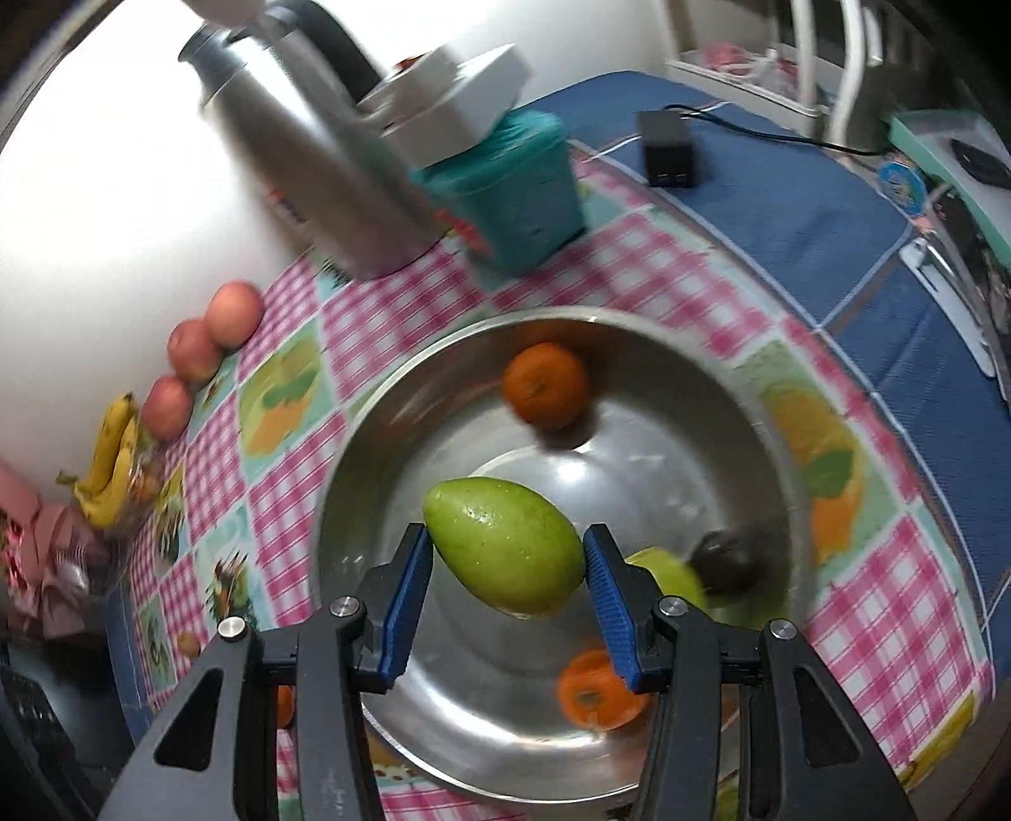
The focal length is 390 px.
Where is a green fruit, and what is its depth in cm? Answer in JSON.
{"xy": [507, 542], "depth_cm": 10.2}
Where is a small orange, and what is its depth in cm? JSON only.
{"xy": [545, 383], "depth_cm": 16.7}
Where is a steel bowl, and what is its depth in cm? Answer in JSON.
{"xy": [675, 454], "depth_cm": 16.6}
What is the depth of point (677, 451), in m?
0.17
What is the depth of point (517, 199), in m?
0.18
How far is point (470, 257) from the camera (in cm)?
25.9
